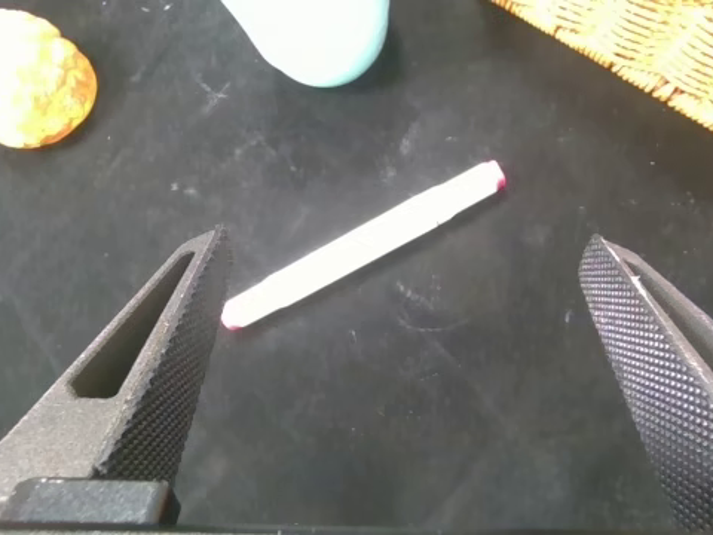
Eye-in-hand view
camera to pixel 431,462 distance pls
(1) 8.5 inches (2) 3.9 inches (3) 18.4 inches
1
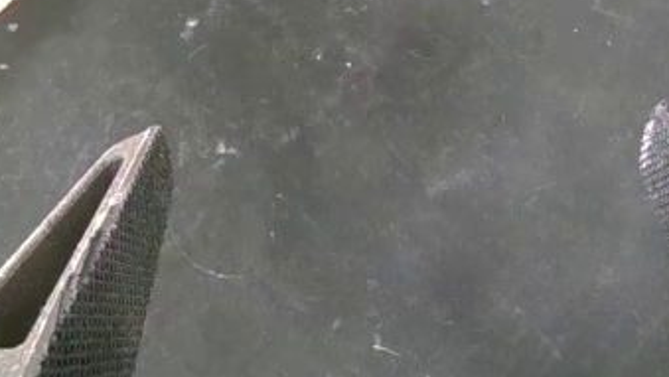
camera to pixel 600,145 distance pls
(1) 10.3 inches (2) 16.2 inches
1
